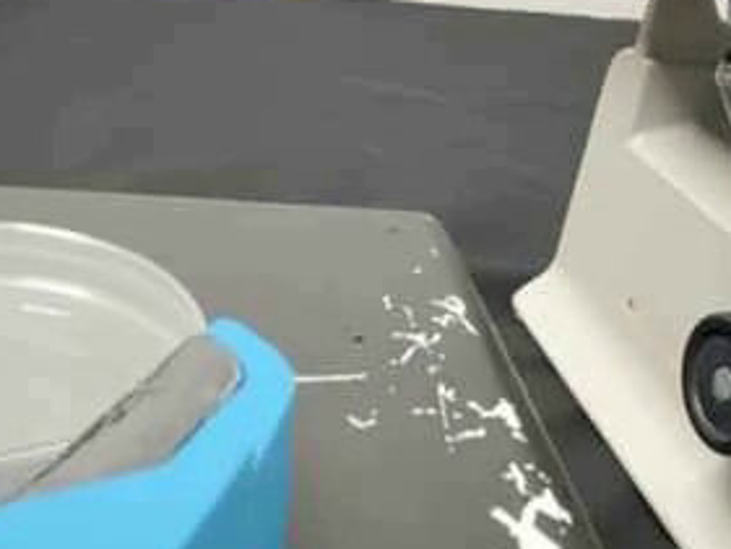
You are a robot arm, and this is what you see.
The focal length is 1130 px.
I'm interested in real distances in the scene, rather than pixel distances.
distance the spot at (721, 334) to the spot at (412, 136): 39.1 cm.
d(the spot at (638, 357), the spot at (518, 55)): 50.7 cm.
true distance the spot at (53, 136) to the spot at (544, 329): 32.5 cm.
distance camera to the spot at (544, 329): 47.1 cm.
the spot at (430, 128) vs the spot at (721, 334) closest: The spot at (721, 334).
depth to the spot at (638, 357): 42.9 cm.
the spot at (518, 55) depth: 89.4 cm.
